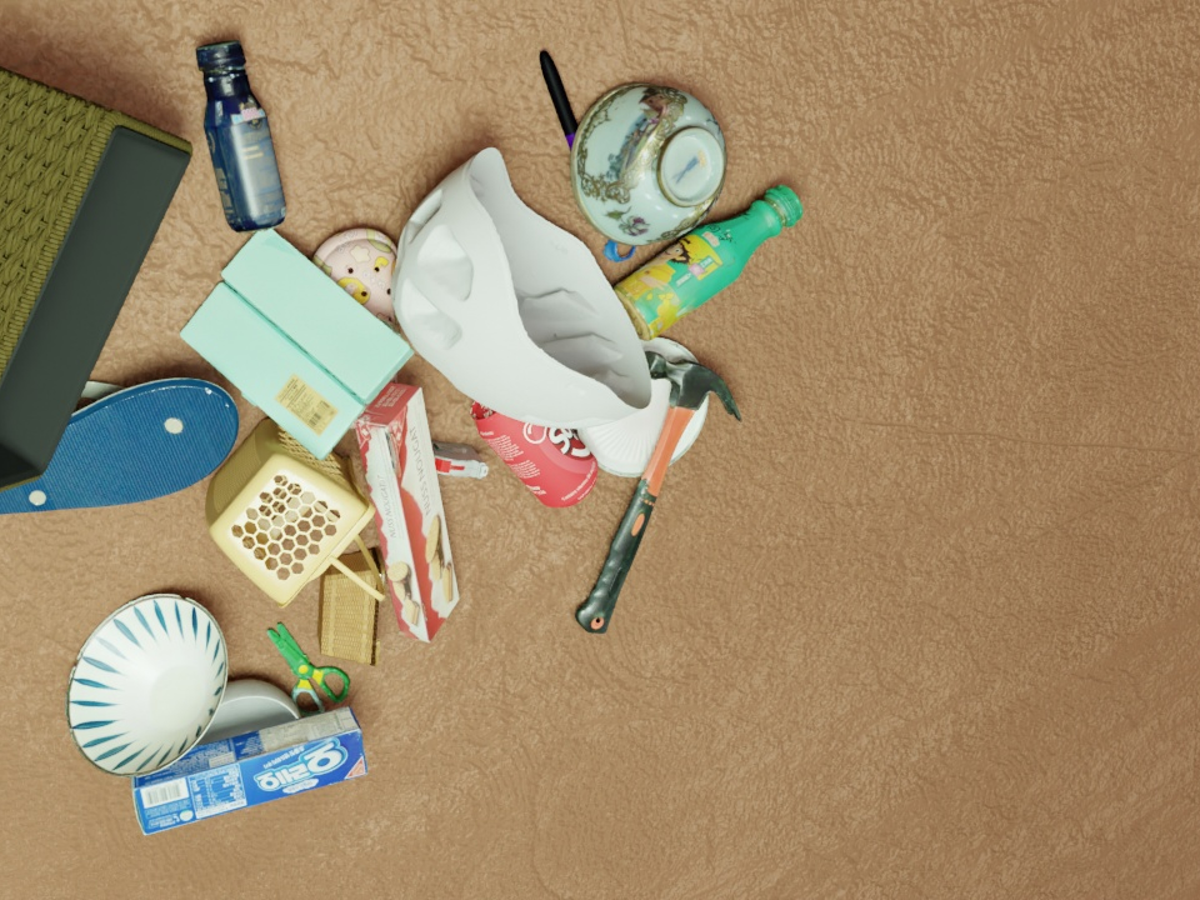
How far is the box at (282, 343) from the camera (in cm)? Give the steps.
Edges: (222, 271), (375, 399)
True size ≈ 18.2 cm
Size in the image = √((375 − 222)² + (399 − 271)²) = 199 px
Focal length ≈ 1150 px
Distance from the camera = focal length × true size / size in the image = 1150 × 18.2 / 199 = 105.2 cm
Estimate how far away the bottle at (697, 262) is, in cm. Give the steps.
Edges: (630, 317), (798, 196)
True size ≈ 21.2 cm
Size in the image = √((798 − 630)² + (317 − 196)²) = 207 px
Distance from the camera = focal length × true size / size in the image = 1150 × 21.2 / 207 = 117.8 cm
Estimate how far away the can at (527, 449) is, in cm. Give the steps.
Edges: (477, 403), (574, 504)
True size ≈ 14.4 cm
Size in the image = √((574 − 477)² + (504 − 403)²) = 140 px
Distance from the camera = focal length × true size / size in the image = 1150 × 14.4 / 140 = 118.3 cm
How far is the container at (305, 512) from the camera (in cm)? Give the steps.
Edges: (278, 426), (278, 604)
True size ≈ 16.7 cm
Size in the image = 604 − 426 = 178 px
Distance from the camera = focal length × true size / size in the image = 1150 × 16.7 / 178 = 107.9 cm
